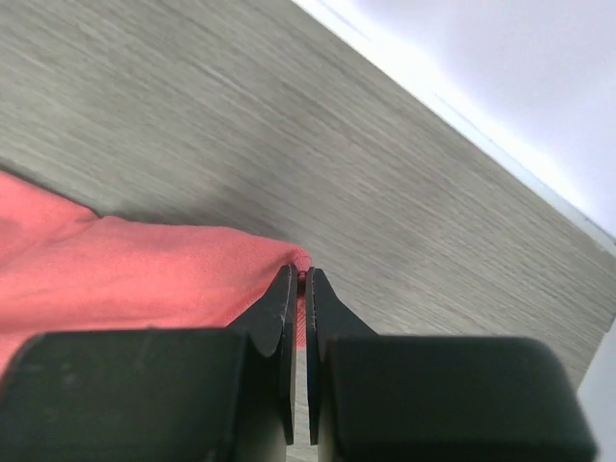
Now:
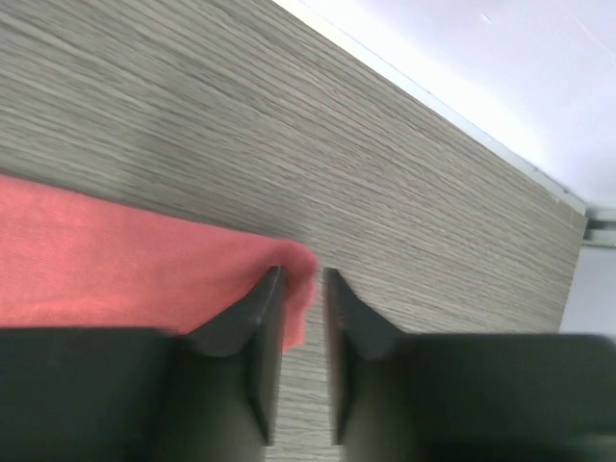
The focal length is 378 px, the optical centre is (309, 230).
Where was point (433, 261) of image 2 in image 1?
[471, 278]
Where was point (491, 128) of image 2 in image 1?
[541, 177]
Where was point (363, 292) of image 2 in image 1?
[406, 290]
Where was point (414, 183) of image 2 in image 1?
[464, 212]
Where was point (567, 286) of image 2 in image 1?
[602, 330]
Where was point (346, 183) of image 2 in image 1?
[407, 203]
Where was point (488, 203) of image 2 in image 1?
[529, 240]
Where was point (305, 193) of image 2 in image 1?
[375, 206]
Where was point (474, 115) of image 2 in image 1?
[527, 164]
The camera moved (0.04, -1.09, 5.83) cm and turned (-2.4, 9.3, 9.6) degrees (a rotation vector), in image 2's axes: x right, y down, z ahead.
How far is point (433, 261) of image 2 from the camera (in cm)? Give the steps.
Match in image 1: (471, 278)
Lens distortion: small
With the camera's turn undone = (471, 278) rotated by (2.4, -9.3, -9.6) degrees = (406, 239)
Shift in x = 406 - 433 = -27 px
Pixels from centre = 406 - 309 = 97 px
Depth = (focal length × move right - pixels from centre × move ahead) / shift = (378 × 0.04 - 97 × 5.83) / (-27) = (15.12 - 565.51) / (-27) = -550.39 / (-27) = 20.4 cm
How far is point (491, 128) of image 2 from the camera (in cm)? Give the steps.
Match in image 1: (541, 177)
Lens distortion: small
With the camera's turn undone = (541, 177) rotated by (2.4, -9.3, -9.6) degrees = (453, 135)
Shift in x = 453 - 491 = -38 px
Pixels from centre = 453 - 309 = 144 px
Depth = (focal length × move right - pixels from centre × move ahead) / shift = (378 × 0.04 - 144 × 5.83) / (-38) = (15.12 - 839.52) / (-38) = -824.4 / (-38) = 21.7 cm
